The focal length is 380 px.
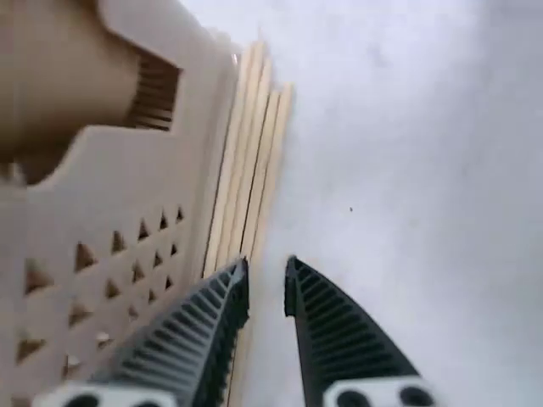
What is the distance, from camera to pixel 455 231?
181 mm

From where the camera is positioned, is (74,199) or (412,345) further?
(412,345)

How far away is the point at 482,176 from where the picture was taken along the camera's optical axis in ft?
0.578

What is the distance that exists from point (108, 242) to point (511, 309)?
0.179 m

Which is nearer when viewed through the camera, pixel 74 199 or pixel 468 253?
pixel 74 199

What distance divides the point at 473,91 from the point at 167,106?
0.435ft

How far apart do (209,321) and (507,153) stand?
0.152m

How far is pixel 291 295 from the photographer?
121 mm

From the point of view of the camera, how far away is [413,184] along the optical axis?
0.182 m

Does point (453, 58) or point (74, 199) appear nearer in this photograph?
point (74, 199)

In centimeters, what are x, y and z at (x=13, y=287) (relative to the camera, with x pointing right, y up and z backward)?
(-5.9, -2.1, -9.1)

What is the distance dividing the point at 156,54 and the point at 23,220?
68 mm

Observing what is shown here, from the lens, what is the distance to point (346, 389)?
7.6cm

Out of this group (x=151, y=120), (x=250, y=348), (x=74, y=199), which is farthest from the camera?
(x=250, y=348)

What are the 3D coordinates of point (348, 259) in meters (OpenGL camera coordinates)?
(0.042, -0.030, -0.192)

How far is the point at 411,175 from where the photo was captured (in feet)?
0.596

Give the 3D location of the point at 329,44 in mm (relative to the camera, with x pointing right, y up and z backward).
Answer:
(31, 72, -179)

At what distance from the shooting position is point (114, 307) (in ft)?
0.441

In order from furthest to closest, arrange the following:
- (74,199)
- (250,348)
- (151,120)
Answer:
(250,348) → (151,120) → (74,199)

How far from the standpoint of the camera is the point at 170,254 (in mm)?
171

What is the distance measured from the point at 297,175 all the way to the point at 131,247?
8.8 centimetres

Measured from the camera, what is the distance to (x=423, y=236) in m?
0.184

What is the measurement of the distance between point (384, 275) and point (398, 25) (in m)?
0.116
